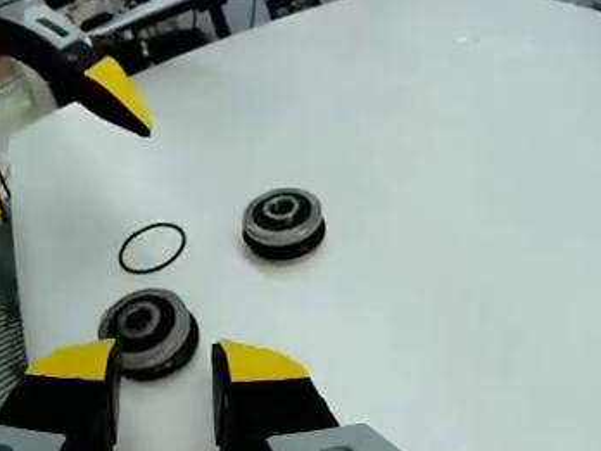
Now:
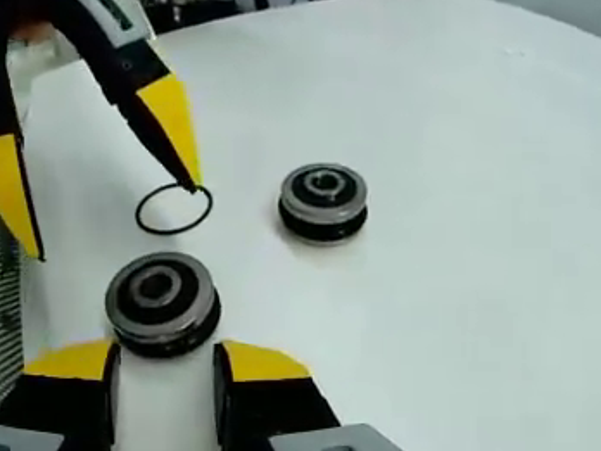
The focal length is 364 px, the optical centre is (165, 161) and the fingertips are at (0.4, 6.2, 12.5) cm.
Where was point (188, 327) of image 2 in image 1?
[171, 350]
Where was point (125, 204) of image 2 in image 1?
[108, 248]
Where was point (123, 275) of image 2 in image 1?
[111, 313]
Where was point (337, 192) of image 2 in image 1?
[293, 214]
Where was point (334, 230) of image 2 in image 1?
[296, 249]
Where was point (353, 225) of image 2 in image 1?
[313, 241]
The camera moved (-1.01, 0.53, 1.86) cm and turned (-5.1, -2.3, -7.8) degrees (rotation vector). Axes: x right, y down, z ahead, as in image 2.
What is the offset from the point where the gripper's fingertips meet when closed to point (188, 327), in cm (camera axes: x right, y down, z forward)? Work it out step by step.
In image 1: (171, 350)
Lens distortion: too large to triangulate
Depth by eye ≈ 11.6 cm
Right of the camera ≈ 0.8 cm
Down from the camera ≈ 5.7 cm
Offset = (right, down, depth) − fingertips = (0.8, 5.7, 11.6) − (0.4, 6.2, 12.5) = (0.4, -0.5, -0.9) cm
Would closing now pinch that exact spot? yes
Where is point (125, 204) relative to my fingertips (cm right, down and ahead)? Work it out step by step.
In image 1: (108, 248)
Lens distortion: too large to triangulate
Depth by eye ≈ 21.2 cm
Right of the camera = (x − centre x) × depth / focal length = (125 − 165) × 21.2 / 364 = -2.3 cm
Down from the camera = (y − centre y) × depth / focal length = (204 − 161) × 21.2 / 364 = 2.5 cm
Offset = (right, down, depth) − fingertips = (-2.3, 2.5, 21.2) − (0.4, 6.2, 12.5) = (-2.7, -3.7, 8.7) cm
Would closing now pinch that exact spot? no
